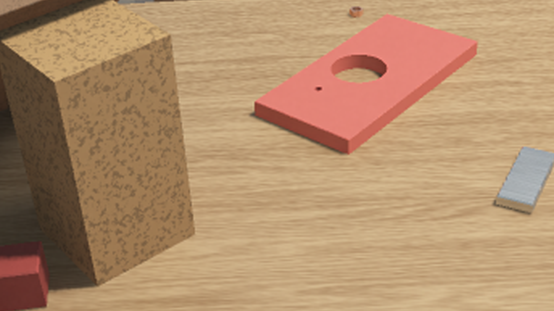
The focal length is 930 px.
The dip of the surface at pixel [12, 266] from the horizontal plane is 2 deg.
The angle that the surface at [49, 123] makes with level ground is 90 deg.
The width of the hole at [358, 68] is 3.9 cm.
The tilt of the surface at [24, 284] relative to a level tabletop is 90 deg.
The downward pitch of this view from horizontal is 35 deg.
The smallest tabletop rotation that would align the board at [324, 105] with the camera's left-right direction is 50 deg.
